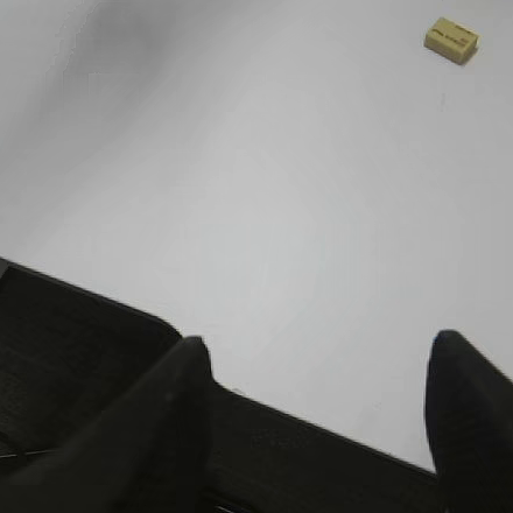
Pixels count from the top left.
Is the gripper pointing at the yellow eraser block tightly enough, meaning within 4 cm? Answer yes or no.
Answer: no
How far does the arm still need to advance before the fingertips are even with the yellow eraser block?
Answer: 32.1 cm
